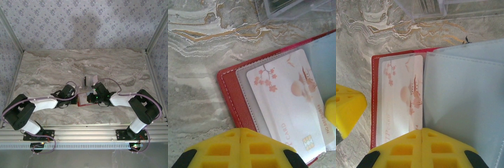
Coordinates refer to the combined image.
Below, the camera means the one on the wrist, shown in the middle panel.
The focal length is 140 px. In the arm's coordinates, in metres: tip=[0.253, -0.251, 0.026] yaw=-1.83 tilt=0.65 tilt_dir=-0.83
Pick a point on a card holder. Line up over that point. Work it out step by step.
Card holder: pixel (229, 91)
Going straight down, the gripper lands at: (233, 131)
Gap right in the image ~ -0.006 m
Gap up in the image ~ 0.030 m
Image right, in the arm's axes = (cos(yaw), sin(yaw)) = (cos(-1.83), sin(-1.83)) = (-0.256, -0.967)
Image up, in the arm's axes = (-sin(yaw), cos(yaw)) = (0.967, -0.256)
Move = gap right * image right + gap up * image up = -0.006 * (-0.256, -0.967) + 0.030 * (0.967, -0.256) = (0.031, -0.002) m
Target = tip + move = (0.253, -0.251) + (0.031, -0.002) = (0.284, -0.253) m
Distance to move = sqrt(0.031**2 + (-0.002)**2) = 0.031 m
Lined up before the move (within 0.02 m)? 0.031 >= 0.02, so no
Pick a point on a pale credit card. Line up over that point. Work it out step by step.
Pale credit card: pixel (288, 105)
Going straight down, the gripper lands at: (233, 131)
Gap right in the image ~ 0.042 m
Gap up in the image ~ 0.020 m
Image right, in the arm's axes = (cos(yaw), sin(yaw)) = (cos(-1.83), sin(-1.83)) = (-0.256, -0.967)
Image up, in the arm's axes = (-sin(yaw), cos(yaw)) = (0.967, -0.256)
Move = gap right * image right + gap up * image up = 0.042 * (-0.256, -0.967) + 0.020 * (0.967, -0.256) = (0.009, -0.046) m
Target = tip + move = (0.253, -0.251) + (0.009, -0.046) = (0.262, -0.297) m
Distance to move = sqrt(0.009**2 + (-0.046)**2) = 0.047 m
Lined up before the move (within 0.02 m)? 0.047 >= 0.02, so no
